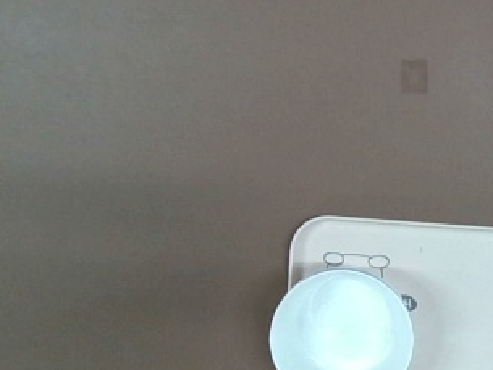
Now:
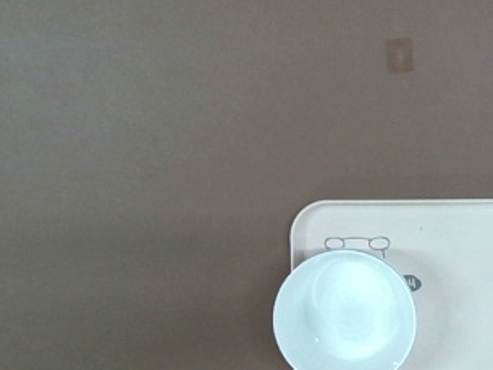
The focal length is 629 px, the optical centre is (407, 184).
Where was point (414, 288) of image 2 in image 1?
[410, 308]
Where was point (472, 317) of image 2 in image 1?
[464, 341]
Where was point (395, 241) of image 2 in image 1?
[394, 260]
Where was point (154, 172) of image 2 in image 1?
[155, 172]
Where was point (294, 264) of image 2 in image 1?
[293, 277]
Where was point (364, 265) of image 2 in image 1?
[362, 284]
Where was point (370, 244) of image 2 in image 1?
[370, 262]
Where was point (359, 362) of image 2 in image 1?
out of view
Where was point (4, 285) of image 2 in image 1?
out of view
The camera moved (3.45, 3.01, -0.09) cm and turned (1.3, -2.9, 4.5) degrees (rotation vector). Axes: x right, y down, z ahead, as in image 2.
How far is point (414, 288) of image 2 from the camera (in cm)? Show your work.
Match in image 1: (410, 308)
Lens distortion: small
Without the rotation = (410, 308) rotated by (-1.3, 2.9, -4.5) degrees = (452, 321)
Parallax in x = 452 - 414 = 38 px
Pixels from centre = 452 - 407 = 45 px
Depth = (focal length * move right - pixels from centre * move ahead) / parallax = (629 * 3.45 - 45 * (-0.09)) / 38 = (2170.05 - (-4.05)) / 38 = 2174.1 / 38 = 57.2 cm
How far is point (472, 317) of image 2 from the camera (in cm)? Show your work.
Match in image 1: (464, 341)
Lens distortion: small
Without the rotation = (464, 341) rotated by (-1.3, 2.9, -4.5) degrees = (510, 351)
Parallax in x = 510 - 472 = 38 px
Pixels from centre = 510 - 407 = 103 px
Depth = (focal length * move right - pixels from centre * move ahead) / parallax = (629 * 3.45 - 103 * (-0.09)) / 38 = (2170.05 - (-9.27)) / 38 = 2179.32 / 38 = 57.4 cm
